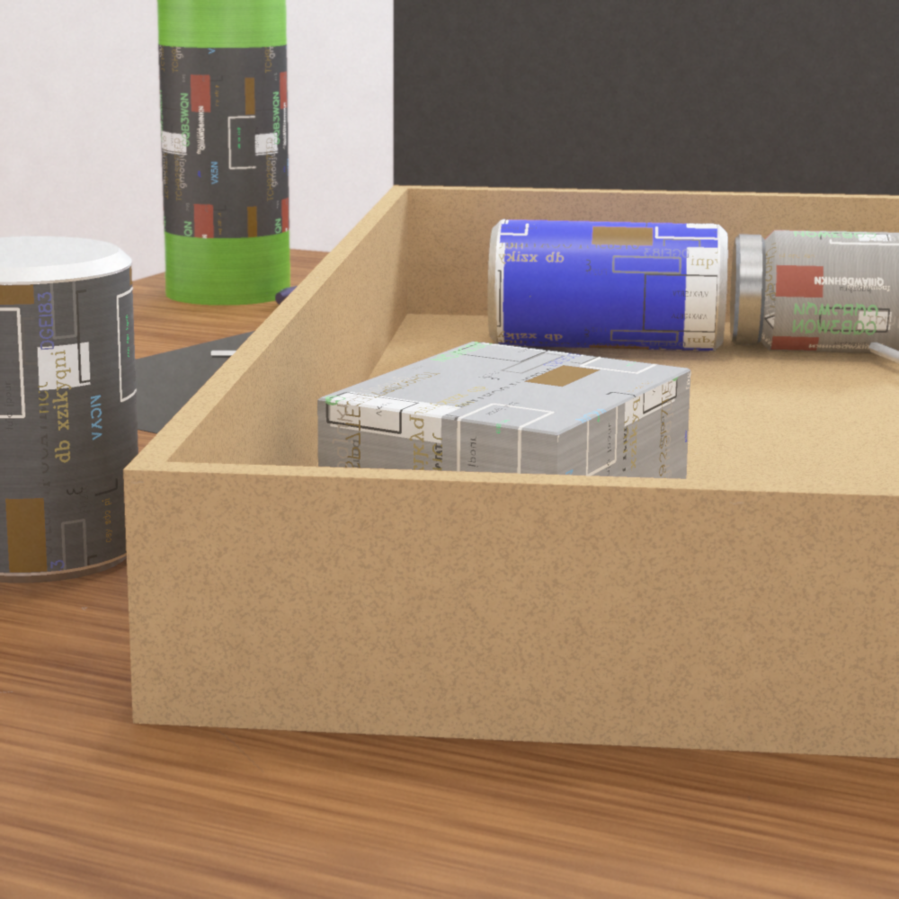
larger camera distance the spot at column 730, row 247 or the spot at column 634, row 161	spot at column 634, row 161
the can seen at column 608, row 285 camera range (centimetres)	99.9
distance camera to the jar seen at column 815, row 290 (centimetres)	99.7
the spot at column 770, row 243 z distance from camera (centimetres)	101.2
